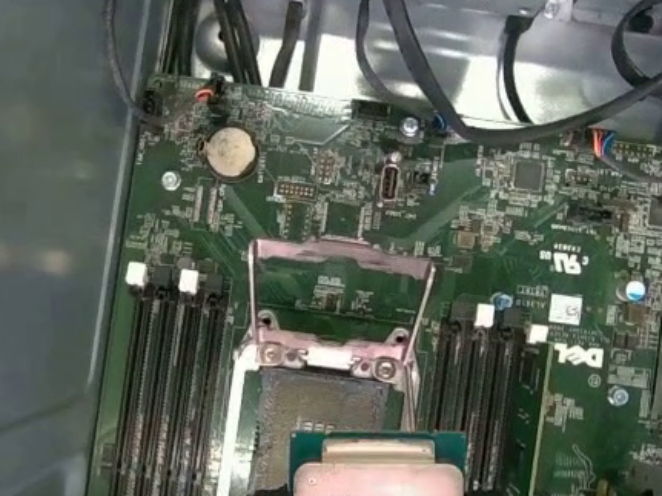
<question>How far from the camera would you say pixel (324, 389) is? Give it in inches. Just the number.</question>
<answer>9.6</answer>
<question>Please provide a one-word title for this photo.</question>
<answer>Hardware</answer>
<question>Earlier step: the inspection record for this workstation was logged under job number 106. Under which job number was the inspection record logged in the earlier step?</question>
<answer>Job number 106</answer>
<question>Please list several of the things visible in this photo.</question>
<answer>Circuit board, coin cell battery, cables, slots, screws</answer>
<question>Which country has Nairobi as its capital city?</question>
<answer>Kenya</answer>
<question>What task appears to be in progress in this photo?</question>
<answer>Installing or removing a processor</answer>
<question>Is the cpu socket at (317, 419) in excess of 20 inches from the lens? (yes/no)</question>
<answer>No.</answer>
